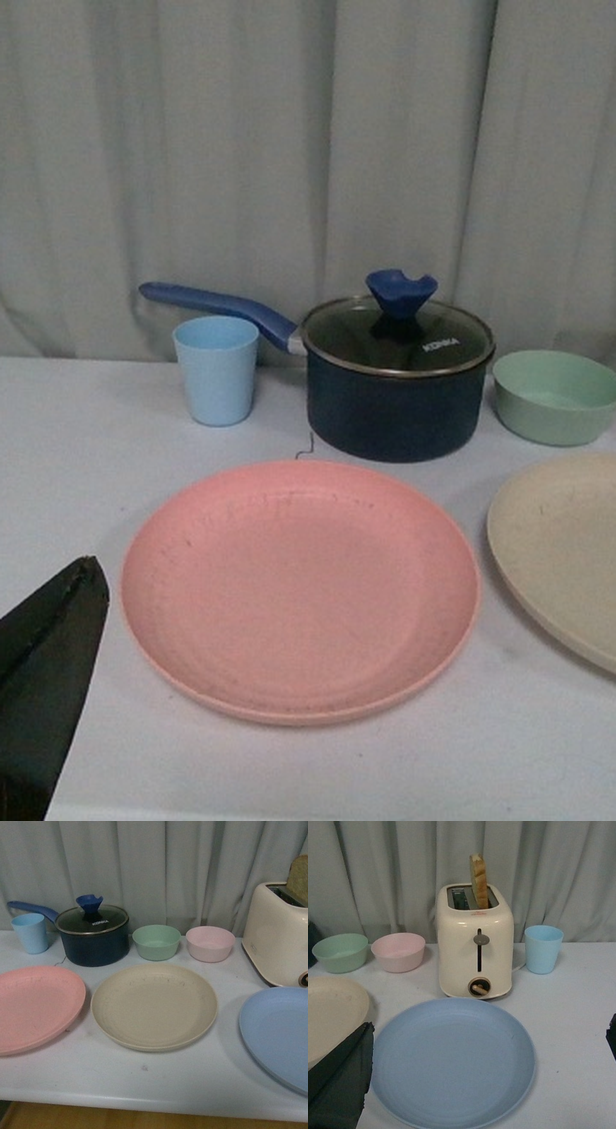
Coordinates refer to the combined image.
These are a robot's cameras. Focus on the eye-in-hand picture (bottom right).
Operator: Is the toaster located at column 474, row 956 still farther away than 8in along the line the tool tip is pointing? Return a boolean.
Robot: true
